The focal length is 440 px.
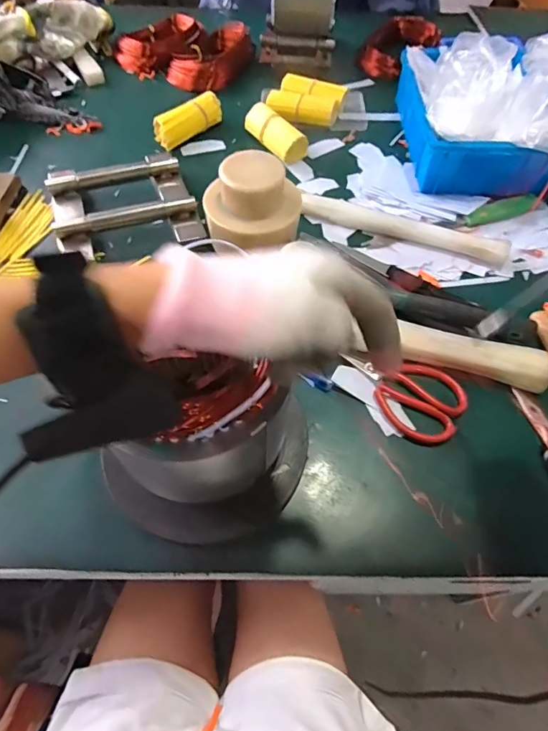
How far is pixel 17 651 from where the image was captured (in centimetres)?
91.5

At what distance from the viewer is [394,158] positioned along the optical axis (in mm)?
688

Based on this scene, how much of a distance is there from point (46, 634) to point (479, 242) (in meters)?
1.13

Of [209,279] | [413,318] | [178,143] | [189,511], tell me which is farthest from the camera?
[178,143]

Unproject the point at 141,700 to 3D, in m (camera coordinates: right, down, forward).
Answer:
(-0.139, 0.352, 0.458)

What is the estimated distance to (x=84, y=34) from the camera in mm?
813

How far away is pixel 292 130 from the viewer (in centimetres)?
66.4

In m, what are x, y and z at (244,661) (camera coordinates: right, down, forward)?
(-0.036, 0.368, 0.543)

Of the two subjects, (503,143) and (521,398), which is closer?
(521,398)

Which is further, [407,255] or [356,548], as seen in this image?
[407,255]

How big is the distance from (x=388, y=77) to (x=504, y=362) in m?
0.69

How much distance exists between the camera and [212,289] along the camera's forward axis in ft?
0.63

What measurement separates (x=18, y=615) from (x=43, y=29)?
1.17m

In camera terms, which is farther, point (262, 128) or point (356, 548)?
point (262, 128)

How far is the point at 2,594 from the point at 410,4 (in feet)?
5.03

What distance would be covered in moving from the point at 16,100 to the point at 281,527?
791 millimetres

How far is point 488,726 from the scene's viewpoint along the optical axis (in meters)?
0.82

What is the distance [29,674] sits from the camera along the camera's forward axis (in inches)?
35.89

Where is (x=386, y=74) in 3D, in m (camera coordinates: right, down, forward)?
(0.220, -0.569, 0.854)

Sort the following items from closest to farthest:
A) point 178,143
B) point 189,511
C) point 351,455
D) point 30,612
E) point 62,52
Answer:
point 189,511, point 351,455, point 178,143, point 62,52, point 30,612

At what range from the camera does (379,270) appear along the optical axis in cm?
56.9

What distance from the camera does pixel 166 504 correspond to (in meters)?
0.39

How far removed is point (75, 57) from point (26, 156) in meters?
0.27
